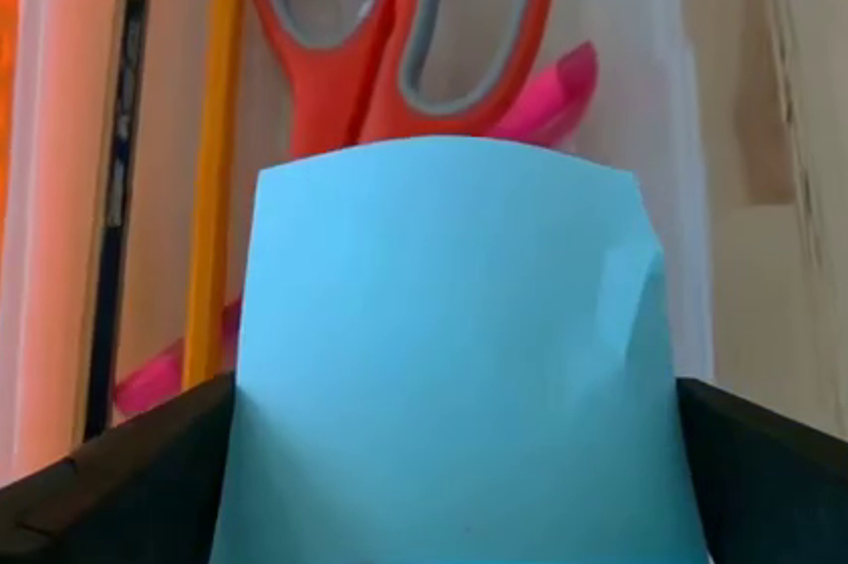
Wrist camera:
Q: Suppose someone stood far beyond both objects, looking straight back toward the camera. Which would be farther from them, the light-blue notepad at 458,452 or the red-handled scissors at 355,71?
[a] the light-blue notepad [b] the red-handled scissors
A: [a] the light-blue notepad
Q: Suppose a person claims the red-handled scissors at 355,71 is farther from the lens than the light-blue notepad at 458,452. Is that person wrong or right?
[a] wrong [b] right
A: [b] right
